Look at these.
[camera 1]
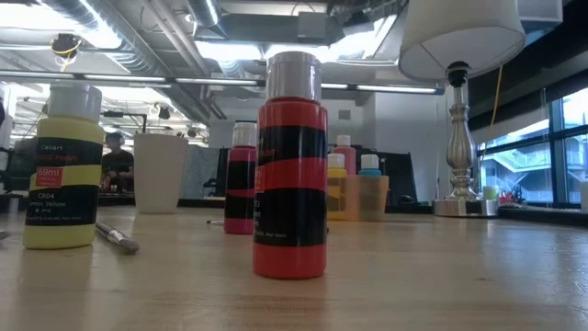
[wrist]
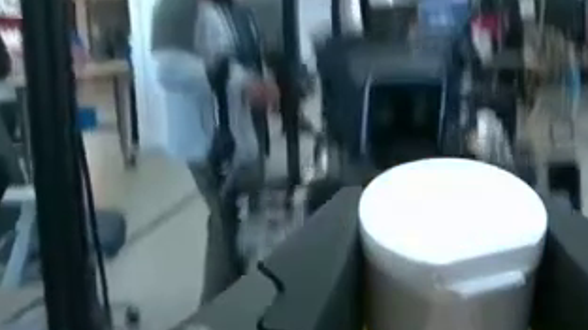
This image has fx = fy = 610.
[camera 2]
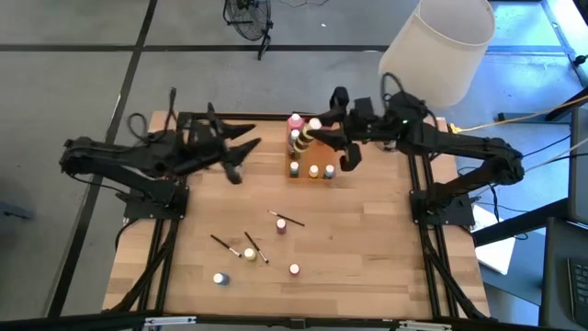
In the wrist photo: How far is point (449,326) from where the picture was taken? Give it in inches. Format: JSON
{"estimate_in": 3.4}

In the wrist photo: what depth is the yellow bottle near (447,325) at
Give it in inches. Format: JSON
{"estimate_in": 3.4}

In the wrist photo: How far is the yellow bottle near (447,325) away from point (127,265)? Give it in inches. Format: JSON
{"estimate_in": 146.2}

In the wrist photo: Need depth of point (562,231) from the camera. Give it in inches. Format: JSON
{"estimate_in": 3.3}

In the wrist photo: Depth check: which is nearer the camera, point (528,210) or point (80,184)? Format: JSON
{"estimate": "point (528,210)"}

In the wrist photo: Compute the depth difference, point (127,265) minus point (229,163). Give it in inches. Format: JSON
{"estimate_in": 50.5}

